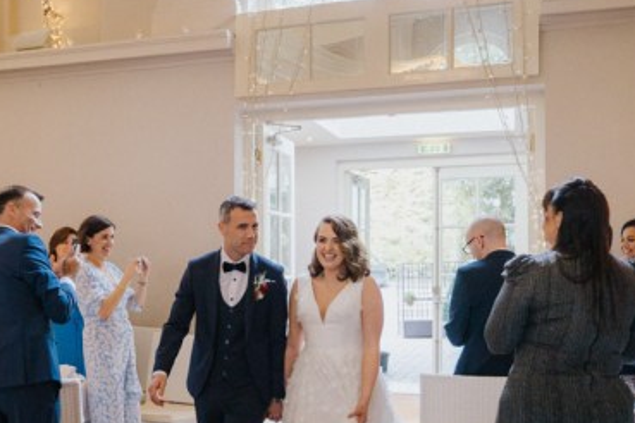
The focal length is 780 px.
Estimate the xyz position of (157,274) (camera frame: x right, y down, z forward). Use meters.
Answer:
(-1.23, 0.48, 5.86)

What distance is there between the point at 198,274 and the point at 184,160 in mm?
2706

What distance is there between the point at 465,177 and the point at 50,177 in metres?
4.64

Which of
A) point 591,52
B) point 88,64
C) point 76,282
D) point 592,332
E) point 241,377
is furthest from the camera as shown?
point 88,64

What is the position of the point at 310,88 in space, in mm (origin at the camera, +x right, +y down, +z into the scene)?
(-56, -873, 5639)

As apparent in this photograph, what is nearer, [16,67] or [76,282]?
[76,282]

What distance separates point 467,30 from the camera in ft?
17.6

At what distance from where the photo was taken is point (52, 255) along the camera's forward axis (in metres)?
5.15

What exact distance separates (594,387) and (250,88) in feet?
12.5

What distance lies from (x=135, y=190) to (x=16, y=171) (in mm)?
1160

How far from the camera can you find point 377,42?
557 cm

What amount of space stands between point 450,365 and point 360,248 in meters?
6.40

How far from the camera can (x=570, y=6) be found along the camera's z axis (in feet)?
16.8

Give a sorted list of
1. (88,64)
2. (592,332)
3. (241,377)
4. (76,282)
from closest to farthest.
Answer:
(592,332) < (241,377) < (76,282) < (88,64)

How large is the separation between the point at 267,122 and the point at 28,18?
98.5 inches

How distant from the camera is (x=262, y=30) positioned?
5764 mm

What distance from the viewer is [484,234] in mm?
3974

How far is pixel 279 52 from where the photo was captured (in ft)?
18.8

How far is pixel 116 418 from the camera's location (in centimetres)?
430

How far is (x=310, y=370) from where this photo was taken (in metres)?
3.21

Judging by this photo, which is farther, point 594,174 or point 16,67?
point 16,67

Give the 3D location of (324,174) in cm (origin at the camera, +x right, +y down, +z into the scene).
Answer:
(8, -45, 963)

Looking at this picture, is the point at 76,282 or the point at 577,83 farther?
the point at 577,83
